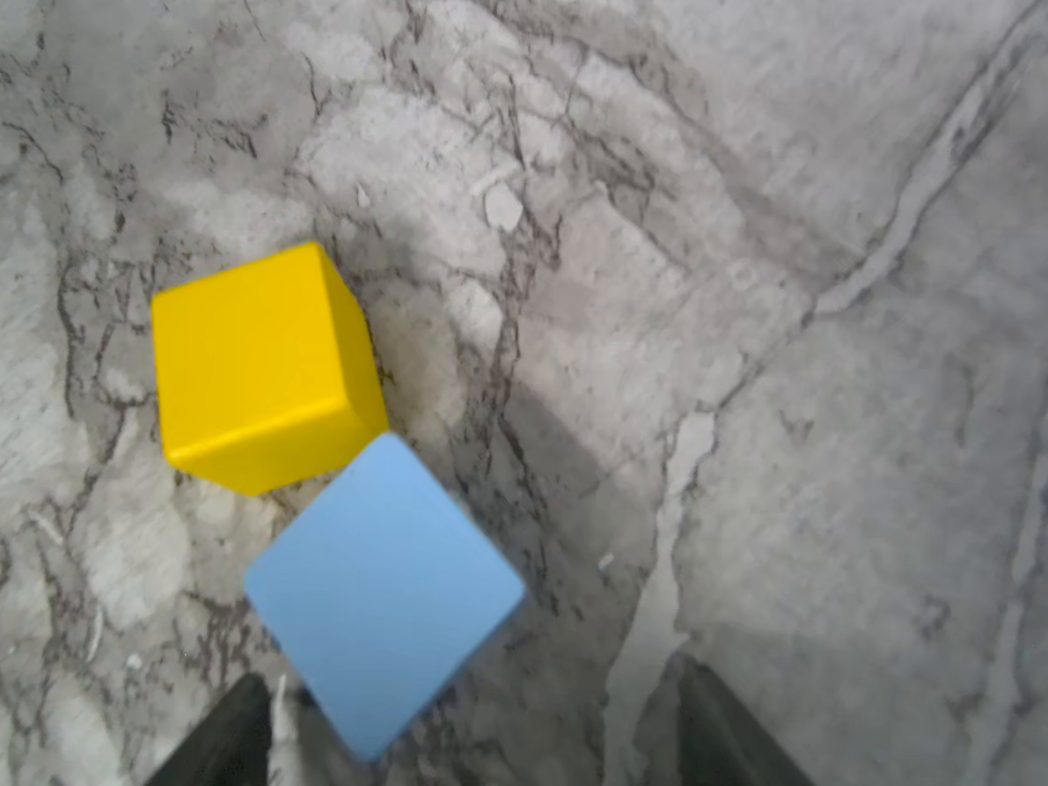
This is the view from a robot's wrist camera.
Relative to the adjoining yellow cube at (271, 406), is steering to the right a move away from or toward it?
away from
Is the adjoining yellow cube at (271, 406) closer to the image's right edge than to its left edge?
no
